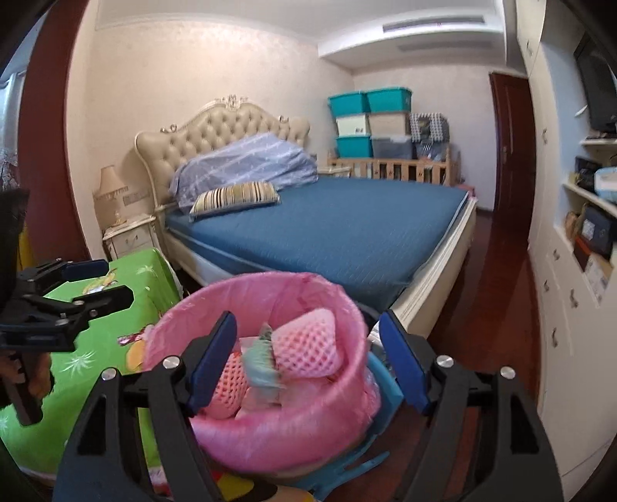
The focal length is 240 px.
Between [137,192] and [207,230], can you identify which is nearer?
[207,230]

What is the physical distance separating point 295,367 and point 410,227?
0.792 metres

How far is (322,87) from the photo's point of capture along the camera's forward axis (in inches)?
115.63

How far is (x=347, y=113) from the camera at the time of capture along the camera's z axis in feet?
9.527

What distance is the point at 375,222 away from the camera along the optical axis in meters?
0.938

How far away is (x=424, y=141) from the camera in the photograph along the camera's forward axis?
92.72 inches

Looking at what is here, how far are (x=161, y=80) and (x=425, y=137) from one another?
9.623 feet

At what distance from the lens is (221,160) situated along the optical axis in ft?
5.490

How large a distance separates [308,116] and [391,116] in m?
1.117

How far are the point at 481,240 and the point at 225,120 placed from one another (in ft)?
9.586

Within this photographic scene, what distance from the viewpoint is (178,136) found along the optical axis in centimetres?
172.6

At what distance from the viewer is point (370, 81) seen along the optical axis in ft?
10.555

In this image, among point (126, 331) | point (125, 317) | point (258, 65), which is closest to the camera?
point (126, 331)

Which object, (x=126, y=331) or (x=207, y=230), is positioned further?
(x=207, y=230)

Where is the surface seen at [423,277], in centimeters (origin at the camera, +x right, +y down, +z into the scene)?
(36.5, 7.4, 68.6)

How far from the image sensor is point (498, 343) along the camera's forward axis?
2.947ft

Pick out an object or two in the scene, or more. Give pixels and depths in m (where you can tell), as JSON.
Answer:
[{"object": "pink-lined trash bin", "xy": [309, 417], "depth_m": 0.124}, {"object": "green knitted rag", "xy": [262, 363], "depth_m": 0.227}, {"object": "green cartoon-print table", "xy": [77, 371]}, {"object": "bed", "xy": [347, 228], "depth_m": 0.897}]

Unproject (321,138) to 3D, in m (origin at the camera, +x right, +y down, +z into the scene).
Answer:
(0.190, -1.660, 3.116)
